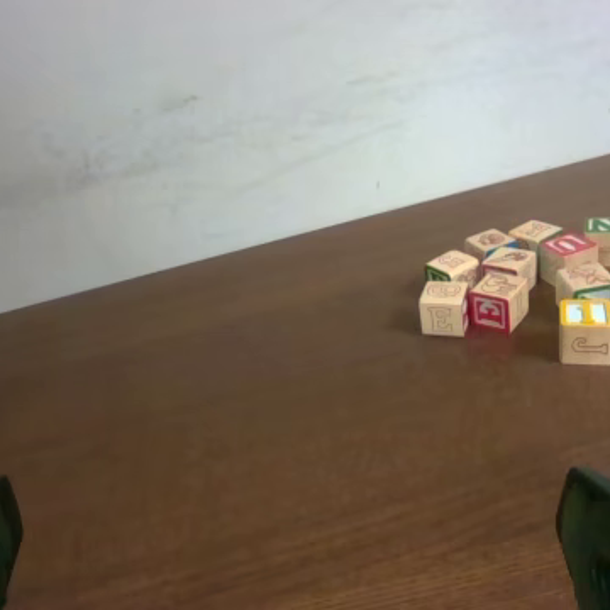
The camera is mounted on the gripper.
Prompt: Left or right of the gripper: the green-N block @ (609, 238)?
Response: right

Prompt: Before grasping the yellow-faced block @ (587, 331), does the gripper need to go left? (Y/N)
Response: N

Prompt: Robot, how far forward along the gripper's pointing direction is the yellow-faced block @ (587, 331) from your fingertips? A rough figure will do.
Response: around 9 in

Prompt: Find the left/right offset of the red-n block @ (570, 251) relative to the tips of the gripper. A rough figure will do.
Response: right: 8 in

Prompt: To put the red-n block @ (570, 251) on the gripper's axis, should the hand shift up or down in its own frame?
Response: down

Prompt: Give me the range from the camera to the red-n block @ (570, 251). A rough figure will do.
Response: around 16 in

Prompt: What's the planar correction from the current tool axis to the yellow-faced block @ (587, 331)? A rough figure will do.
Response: right: 7 in; down: 4 in

